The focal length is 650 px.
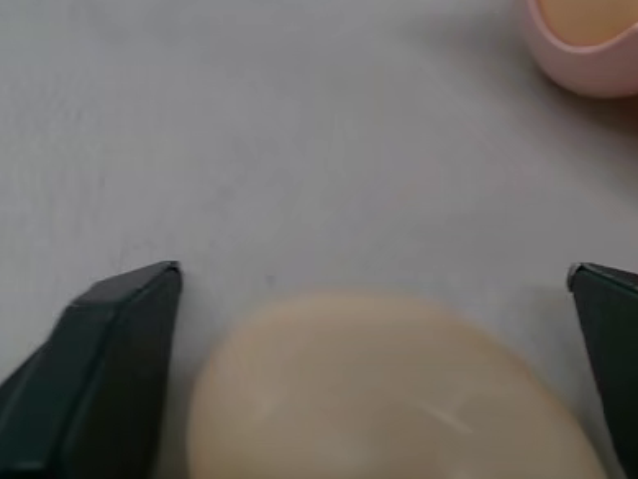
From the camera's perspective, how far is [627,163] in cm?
12.8

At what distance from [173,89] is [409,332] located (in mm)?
75

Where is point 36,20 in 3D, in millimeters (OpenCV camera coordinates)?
(-60, -46, 136)

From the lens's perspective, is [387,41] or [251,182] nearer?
[251,182]

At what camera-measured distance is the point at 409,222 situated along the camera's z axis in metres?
0.114

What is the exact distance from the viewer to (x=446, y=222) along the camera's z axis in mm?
115

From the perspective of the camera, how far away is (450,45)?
5.69 inches

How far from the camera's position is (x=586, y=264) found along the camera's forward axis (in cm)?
10.0

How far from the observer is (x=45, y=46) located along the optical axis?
0.131m

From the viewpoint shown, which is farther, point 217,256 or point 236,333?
point 217,256

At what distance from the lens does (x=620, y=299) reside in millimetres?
86

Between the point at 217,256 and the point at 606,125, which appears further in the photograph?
the point at 606,125

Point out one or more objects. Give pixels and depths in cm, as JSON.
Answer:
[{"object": "egg", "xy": [402, 461], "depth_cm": 6.6}]

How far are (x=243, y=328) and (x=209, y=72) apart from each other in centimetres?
6.9

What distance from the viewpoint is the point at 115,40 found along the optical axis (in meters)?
0.134

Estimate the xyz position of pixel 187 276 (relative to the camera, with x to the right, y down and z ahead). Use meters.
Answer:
(-0.021, 0.006, 0.103)

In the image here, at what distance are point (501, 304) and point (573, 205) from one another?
2.9 cm

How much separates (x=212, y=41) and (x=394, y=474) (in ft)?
0.335
